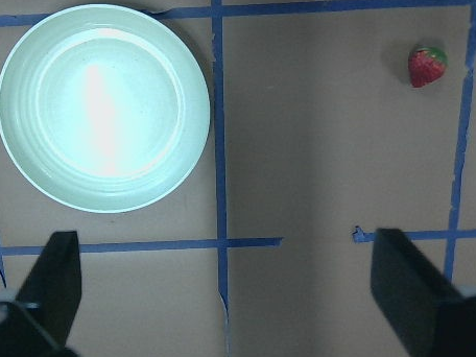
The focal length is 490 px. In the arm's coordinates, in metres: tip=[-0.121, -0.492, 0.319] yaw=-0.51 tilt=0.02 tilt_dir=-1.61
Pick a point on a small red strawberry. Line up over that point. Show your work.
Small red strawberry: at (428, 62)
Spot straight below the gripper: (206, 95)
Offset right in the picture ≈ 0.198 m
Offset up in the picture ≈ 0.027 m
Picture right, in the arm's axes = (cos(yaw), sin(yaw)) = (cos(-0.51), sin(-0.51)) = (0.873, -0.488)
Picture up, in the arm's axes = (-sin(yaw), cos(yaw)) = (0.488, 0.873)
Move = offset right · picture right + offset up · picture up = 0.198 · (0.873, -0.488) + 0.027 · (0.488, 0.873) = (0.186, -0.073) m
Target = tip + move = (-0.121, -0.492) + (0.186, -0.073) = (0.065, -0.565) m
Distance to move = √(0.186² + (-0.073)²) = 0.200 m
Lined up before the move (within 0.02 m)? 0.200 ≥ 0.02, so no
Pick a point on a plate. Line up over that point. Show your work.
Plate: at (103, 100)
Spot straight below the gripper: (206, 95)
Offset right in the picture ≈ -0.098 m
Offset up in the picture ≈ -0.005 m
Picture right, in the arm's axes = (cos(yaw), sin(yaw)) = (cos(-0.51), sin(-0.51)) = (0.873, -0.488)
Picture up, in the arm's axes = (-sin(yaw), cos(yaw)) = (0.488, 0.873)
Move = offset right · picture right + offset up · picture up = -0.098 · (0.873, -0.488) + (-0.005) · (0.488, 0.873) = (-0.088, 0.043) m
Target = tip + move = (-0.121, -0.492) + (-0.088, 0.043) = (-0.209, -0.449) m
Distance to move = √((-0.088)² + 0.043²) = 0.098 m
Lined up before the move (within 0.02 m)? 0.098 ≥ 0.02, so no
